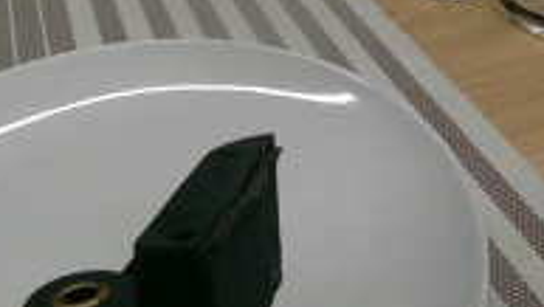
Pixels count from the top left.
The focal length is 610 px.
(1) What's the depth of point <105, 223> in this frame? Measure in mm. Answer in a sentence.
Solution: From where the picture was taken, point <105, 223> is about 211 mm away.
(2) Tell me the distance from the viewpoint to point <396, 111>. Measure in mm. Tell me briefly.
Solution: The camera is separated from point <396, 111> by 231 mm.
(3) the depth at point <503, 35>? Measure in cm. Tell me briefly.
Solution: From the lens, point <503, 35> is about 30.5 cm away.
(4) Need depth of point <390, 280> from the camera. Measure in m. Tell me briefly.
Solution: Measured from the camera, point <390, 280> is 0.187 m away.
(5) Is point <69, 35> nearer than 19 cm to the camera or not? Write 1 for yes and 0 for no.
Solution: 0
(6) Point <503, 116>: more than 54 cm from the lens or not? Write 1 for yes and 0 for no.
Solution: 0
